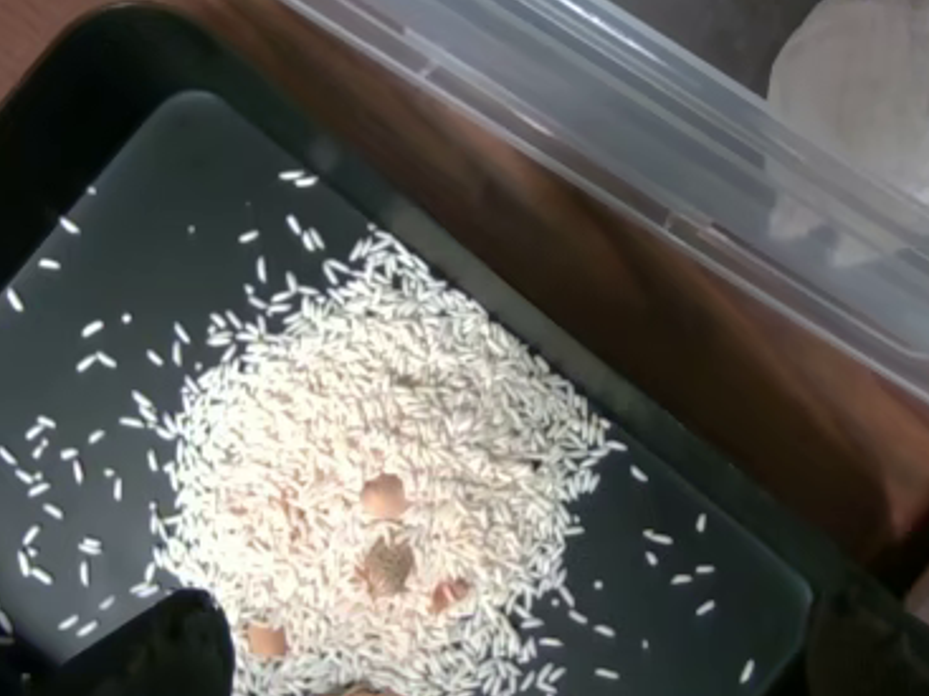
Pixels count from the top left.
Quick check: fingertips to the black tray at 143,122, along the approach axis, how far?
17.1 cm.
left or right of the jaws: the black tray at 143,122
Left.
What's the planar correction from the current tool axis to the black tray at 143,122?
10.7 cm left, 2.5 cm up.
